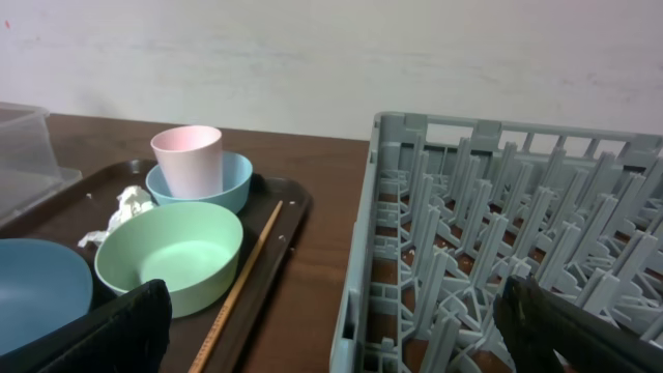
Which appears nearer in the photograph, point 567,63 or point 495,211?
point 495,211

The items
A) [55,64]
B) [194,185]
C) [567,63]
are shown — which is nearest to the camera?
[194,185]

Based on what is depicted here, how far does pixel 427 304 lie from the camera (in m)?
0.253

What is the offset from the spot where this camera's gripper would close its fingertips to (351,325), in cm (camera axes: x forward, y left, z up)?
(7.1, -1.2, -3.5)

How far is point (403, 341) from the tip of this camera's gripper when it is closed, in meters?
0.189

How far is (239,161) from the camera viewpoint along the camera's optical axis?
42.7cm

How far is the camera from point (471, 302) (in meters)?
0.288

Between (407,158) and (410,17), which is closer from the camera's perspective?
(407,158)

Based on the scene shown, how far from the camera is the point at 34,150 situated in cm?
40.3

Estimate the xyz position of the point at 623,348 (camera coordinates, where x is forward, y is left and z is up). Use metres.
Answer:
(0.061, -0.054, -0.030)

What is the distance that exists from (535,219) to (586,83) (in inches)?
13.04

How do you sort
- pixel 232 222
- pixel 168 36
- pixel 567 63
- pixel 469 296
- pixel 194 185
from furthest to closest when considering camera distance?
1. pixel 168 36
2. pixel 567 63
3. pixel 194 185
4. pixel 232 222
5. pixel 469 296

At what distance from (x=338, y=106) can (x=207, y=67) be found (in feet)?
0.800

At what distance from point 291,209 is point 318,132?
24.5 centimetres

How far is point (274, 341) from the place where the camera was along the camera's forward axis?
264mm

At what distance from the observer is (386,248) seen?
0.344 m

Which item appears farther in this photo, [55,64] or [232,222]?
[55,64]

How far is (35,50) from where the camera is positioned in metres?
0.637

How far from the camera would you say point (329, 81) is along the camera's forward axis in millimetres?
570

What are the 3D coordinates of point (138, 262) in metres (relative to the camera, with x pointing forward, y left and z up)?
(0.314, 0.178, -0.073)

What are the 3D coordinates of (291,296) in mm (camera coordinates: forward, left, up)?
(302, 33, -101)

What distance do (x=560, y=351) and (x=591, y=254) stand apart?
368mm

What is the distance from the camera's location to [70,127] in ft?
2.054

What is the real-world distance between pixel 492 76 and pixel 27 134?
63.1 centimetres

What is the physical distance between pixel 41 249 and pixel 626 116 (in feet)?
2.486

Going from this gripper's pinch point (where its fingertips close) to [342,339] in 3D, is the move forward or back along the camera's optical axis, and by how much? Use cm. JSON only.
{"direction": "forward", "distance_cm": 6.1}

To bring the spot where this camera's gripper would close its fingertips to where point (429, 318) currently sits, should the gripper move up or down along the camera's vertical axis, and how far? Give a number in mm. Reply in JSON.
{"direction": "down", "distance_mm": 68}
